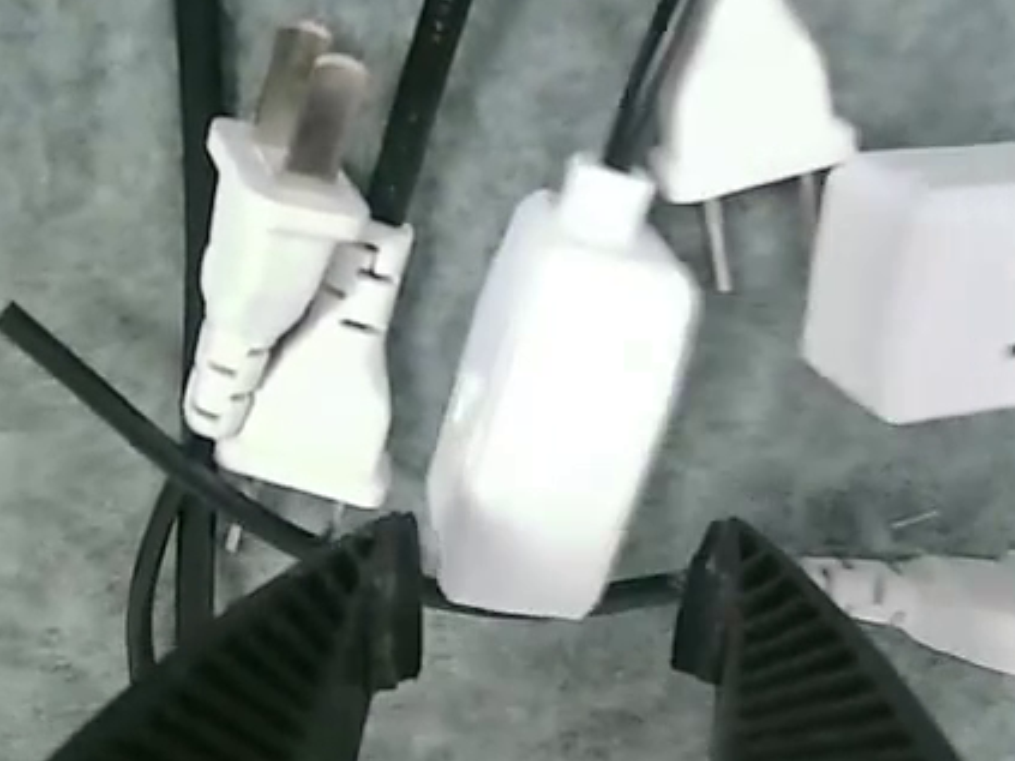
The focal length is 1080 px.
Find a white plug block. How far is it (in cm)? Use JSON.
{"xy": [560, 390], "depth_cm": 13.0}
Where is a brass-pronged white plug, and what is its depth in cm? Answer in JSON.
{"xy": [289, 294], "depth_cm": 13.2}
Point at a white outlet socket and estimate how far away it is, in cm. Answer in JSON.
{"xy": [1004, 270], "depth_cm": 12.8}
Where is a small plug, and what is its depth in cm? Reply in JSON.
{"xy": [977, 620], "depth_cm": 17.3}
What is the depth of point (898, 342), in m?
0.131
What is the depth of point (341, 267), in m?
0.138
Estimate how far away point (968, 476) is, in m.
0.171
